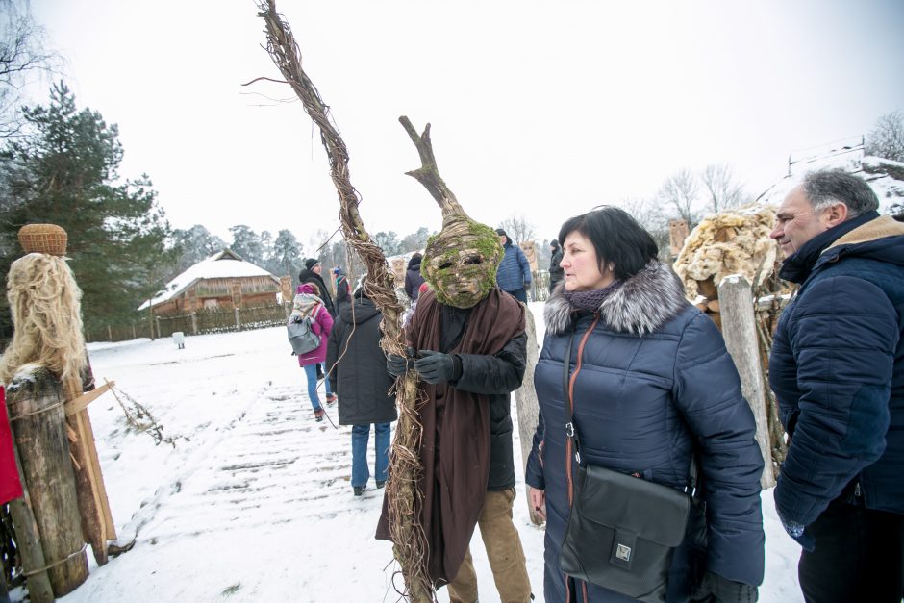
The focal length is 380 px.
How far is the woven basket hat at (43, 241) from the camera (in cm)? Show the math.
Edge pixels: (17, 236), (67, 240)
True size: about 37.5 cm
Apparent size = sqrt((67 - 17)^2 + (240 - 236)^2) = 50 px
Depth = focal length * true size / apparent size = 380 * 37.5 / 50 = 285.0 cm
